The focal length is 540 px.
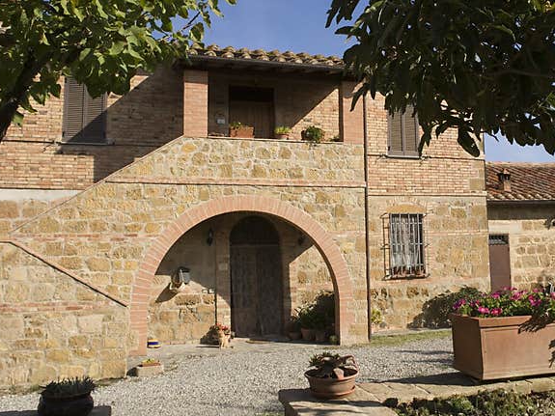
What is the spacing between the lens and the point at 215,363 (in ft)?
30.4

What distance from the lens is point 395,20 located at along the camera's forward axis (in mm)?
2710

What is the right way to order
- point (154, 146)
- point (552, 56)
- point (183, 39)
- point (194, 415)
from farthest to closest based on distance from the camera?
point (154, 146) > point (194, 415) > point (183, 39) > point (552, 56)

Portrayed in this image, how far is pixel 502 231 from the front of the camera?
43.4ft

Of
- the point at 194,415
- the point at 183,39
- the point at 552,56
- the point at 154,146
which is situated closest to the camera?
the point at 552,56

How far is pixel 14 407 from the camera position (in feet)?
22.1

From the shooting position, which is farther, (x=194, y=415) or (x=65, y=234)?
(x=65, y=234)

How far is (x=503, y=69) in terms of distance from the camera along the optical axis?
304 centimetres

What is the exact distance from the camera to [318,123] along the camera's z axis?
12507 mm

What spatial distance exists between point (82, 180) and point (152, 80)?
2584 millimetres

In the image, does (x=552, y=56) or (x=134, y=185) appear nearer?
(x=552, y=56)

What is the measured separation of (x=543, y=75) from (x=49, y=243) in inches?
336

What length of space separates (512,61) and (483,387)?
112 inches

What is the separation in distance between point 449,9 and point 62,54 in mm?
2521

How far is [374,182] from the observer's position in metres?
12.1

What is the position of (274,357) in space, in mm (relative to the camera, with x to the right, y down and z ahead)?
(-37, 2612, 9467)

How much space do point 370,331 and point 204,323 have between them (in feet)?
11.4

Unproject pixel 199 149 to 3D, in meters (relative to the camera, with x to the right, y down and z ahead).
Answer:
(-1.43, -1.09, 10.22)

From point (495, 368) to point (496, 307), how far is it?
57 centimetres

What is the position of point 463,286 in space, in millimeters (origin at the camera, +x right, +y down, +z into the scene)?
(4319, 1815, 12138)

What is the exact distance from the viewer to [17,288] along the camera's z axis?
8.01 m

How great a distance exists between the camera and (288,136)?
12.2 m

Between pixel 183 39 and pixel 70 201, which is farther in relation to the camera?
pixel 70 201
